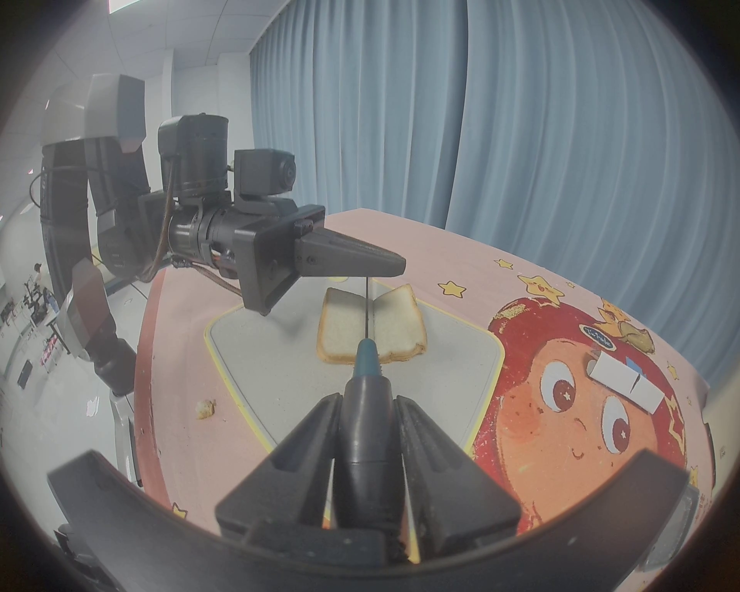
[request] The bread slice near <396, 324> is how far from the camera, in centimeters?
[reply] 18.0 centimeters
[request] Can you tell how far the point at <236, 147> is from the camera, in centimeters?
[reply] 209.7 centimeters
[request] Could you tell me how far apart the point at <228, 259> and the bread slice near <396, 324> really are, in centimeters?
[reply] 14.4 centimeters
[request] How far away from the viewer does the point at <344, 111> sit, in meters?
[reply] 1.006 meters
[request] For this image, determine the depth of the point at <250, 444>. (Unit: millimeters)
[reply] 103 millimeters
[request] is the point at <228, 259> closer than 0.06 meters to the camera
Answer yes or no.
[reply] no
